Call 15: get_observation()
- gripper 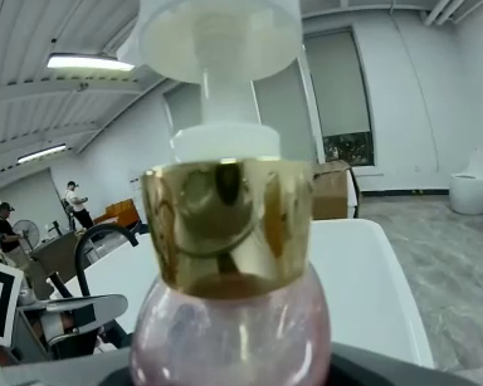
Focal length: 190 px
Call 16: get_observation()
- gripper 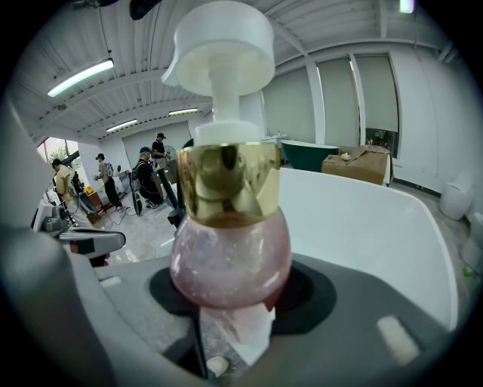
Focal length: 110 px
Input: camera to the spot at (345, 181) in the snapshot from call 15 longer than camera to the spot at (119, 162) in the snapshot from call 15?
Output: no
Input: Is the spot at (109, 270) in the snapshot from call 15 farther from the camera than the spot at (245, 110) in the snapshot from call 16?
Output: no
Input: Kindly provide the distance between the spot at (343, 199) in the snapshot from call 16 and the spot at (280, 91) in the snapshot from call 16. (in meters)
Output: 3.54 m
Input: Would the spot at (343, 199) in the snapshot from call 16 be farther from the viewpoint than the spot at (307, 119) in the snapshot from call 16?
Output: no
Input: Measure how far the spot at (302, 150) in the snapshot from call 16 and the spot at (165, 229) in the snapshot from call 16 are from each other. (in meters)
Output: 2.76 m
